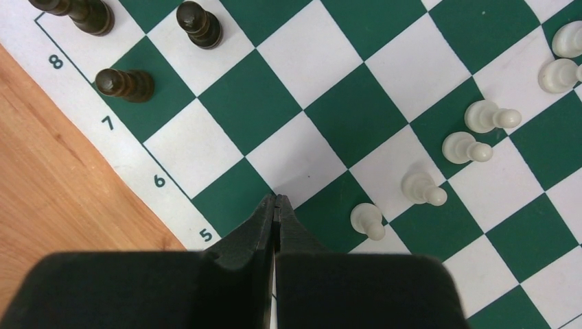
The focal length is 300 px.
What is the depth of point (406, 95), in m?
0.143
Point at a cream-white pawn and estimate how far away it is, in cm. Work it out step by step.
Position in the image: (561, 73)
Edge pixels: (560, 59), (560, 92)
Size in pixels = 92 - 59 = 33 px
Real size ~ 1.5 cm
Depth = focal length * real size / size in pixels = 300 * 1.5 / 33 = 13.6 cm
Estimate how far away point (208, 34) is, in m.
0.127
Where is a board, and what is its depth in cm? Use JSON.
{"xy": [309, 111], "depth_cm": 14.4}
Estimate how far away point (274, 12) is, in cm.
13.7
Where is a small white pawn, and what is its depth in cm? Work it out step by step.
Position in the image: (486, 116)
Edge pixels: (493, 102), (493, 128)
Size in pixels = 128 - 102 = 26 px
Real size ~ 1.2 cm
Depth = focal length * real size / size in pixels = 300 * 1.2 / 26 = 13.8 cm
